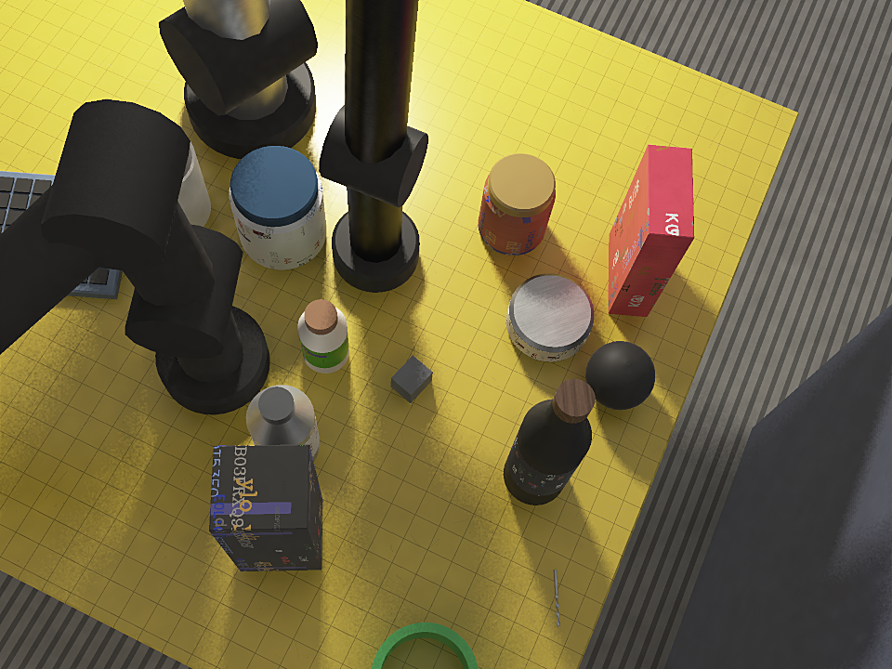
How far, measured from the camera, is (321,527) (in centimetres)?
95.7

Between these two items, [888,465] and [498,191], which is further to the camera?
[888,465]

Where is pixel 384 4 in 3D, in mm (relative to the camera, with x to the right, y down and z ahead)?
(-42, -224, 702)

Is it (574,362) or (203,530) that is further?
(574,362)

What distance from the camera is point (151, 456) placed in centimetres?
98.0

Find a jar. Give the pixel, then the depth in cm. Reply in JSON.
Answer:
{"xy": [278, 207], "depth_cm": 96.9}

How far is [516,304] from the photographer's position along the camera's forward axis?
1.02m

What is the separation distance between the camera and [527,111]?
1.15 m

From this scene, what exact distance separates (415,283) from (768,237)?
1.28 m

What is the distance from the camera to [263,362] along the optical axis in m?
0.99

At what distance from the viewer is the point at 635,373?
3.180ft

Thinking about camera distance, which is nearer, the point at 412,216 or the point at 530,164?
the point at 530,164

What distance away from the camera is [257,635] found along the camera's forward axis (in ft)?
3.03

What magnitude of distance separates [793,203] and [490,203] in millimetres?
1340

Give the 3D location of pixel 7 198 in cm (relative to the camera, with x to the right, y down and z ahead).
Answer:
(-44.6, -13.9, 105.5)

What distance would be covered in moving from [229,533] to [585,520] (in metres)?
0.35

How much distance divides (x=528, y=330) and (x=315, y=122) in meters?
0.34

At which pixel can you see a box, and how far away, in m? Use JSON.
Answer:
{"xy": [650, 230], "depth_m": 0.900}

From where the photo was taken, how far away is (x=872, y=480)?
1187 millimetres
